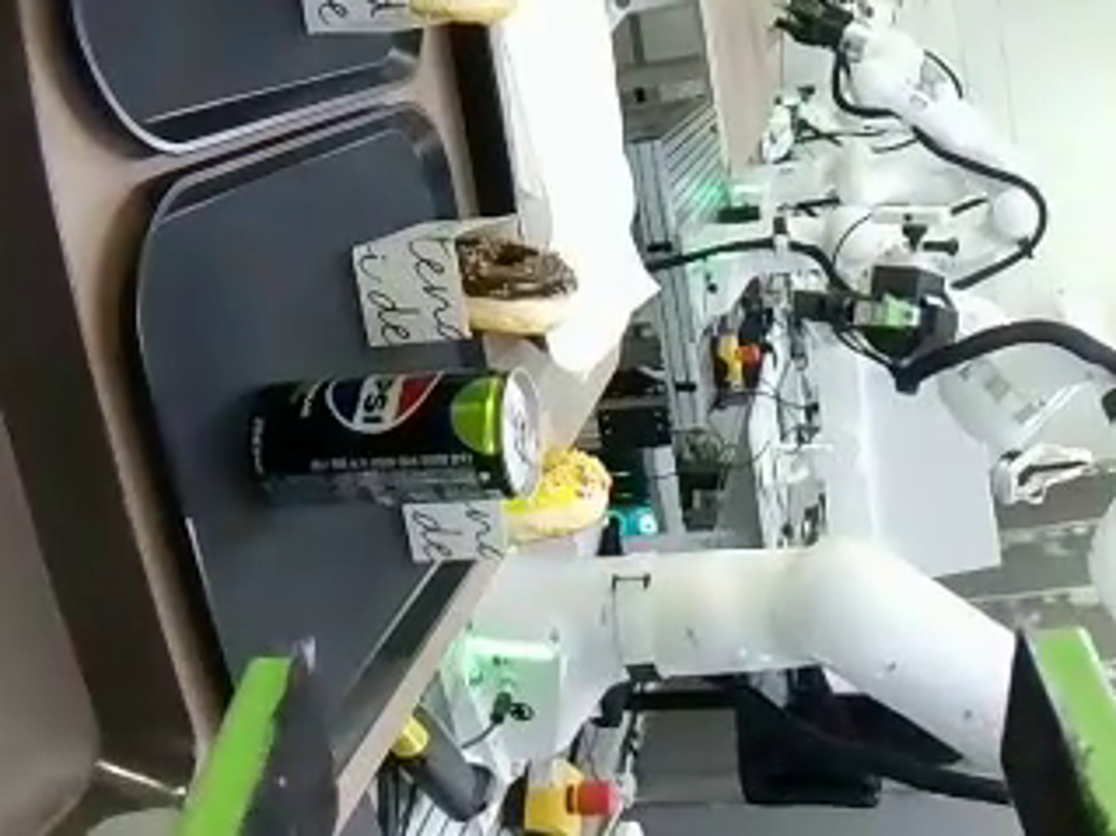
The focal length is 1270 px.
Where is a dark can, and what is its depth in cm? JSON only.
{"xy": [435, 435], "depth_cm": 46.0}
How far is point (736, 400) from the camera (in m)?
2.833
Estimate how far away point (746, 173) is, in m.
2.930
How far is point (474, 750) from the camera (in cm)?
102.5
